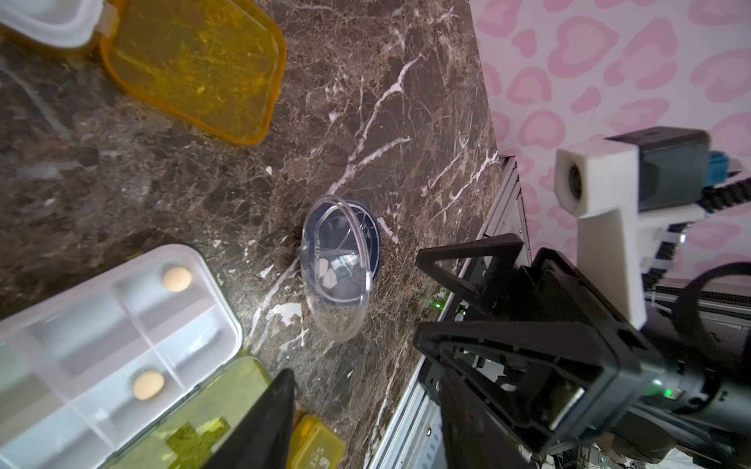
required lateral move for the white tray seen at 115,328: left
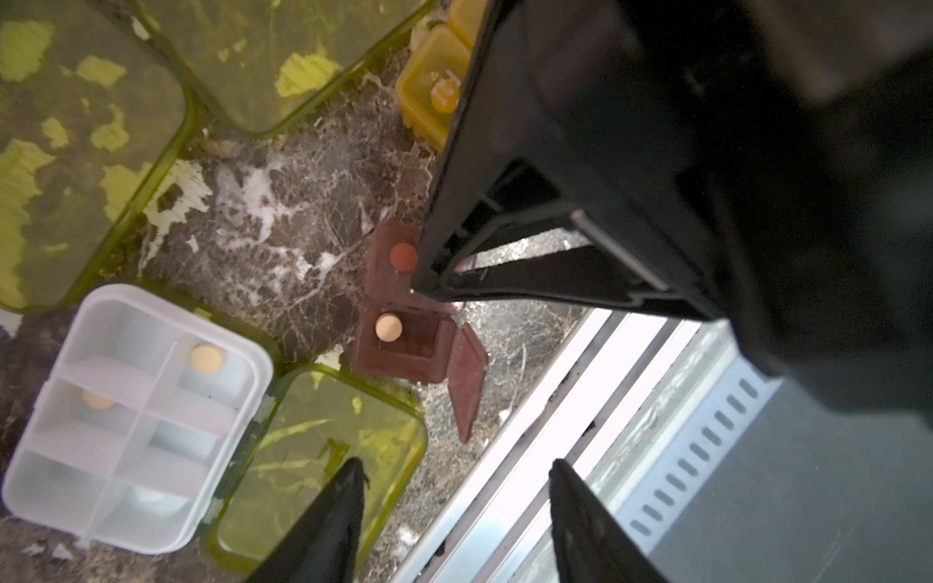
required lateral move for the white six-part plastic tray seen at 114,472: left
